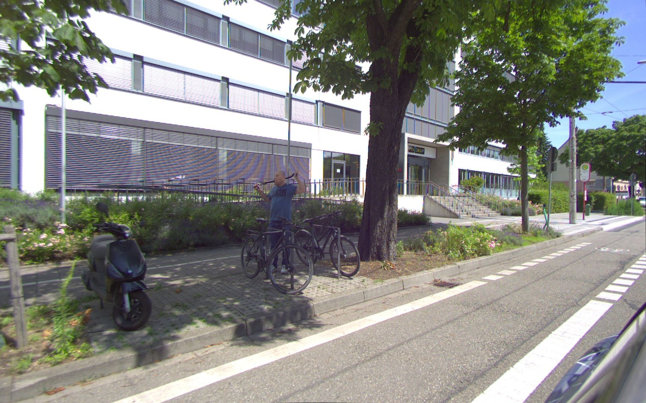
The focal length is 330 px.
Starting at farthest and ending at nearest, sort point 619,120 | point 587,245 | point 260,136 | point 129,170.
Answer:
point 619,120 > point 260,136 > point 129,170 > point 587,245

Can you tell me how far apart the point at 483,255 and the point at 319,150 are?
14.6 m

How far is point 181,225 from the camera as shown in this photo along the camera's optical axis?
28.1 ft

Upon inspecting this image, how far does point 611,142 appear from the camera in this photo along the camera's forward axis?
3261cm

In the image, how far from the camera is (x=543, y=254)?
9203 millimetres

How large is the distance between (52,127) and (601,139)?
146ft

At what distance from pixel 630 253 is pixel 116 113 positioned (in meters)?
18.5

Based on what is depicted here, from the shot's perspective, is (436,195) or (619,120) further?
(619,120)

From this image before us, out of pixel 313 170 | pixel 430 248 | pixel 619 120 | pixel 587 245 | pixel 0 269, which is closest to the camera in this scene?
pixel 0 269

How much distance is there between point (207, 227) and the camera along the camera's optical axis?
29.4ft

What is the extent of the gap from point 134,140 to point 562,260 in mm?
15945

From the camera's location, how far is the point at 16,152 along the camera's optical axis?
1106 centimetres

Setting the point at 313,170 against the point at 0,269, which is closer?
the point at 0,269

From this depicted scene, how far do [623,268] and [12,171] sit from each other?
1710 centimetres

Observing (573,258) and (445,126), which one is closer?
(573,258)

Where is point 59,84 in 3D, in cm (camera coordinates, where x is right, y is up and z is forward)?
(-304, 128, 391)

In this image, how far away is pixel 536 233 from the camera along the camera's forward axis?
40.5 feet

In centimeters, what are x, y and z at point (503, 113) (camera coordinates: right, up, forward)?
(711, 314, 1288)

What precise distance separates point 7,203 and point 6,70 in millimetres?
5470

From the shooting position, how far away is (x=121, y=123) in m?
14.2

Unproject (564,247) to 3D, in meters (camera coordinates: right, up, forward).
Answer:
(7.69, -1.50, 10.46)

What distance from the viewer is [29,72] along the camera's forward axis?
3.23 m

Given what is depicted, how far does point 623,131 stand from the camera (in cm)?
3116
